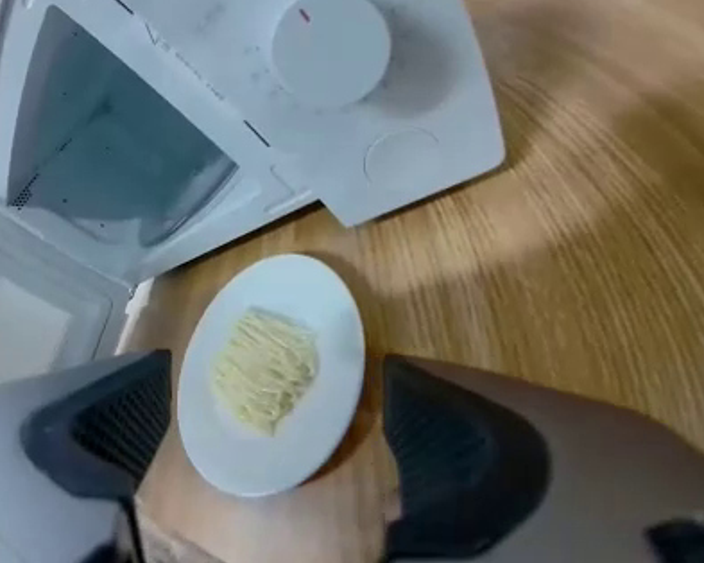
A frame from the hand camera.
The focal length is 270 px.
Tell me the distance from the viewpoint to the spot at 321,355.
around 14.7 cm
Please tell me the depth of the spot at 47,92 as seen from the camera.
around 11.8 cm
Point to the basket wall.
not in frame
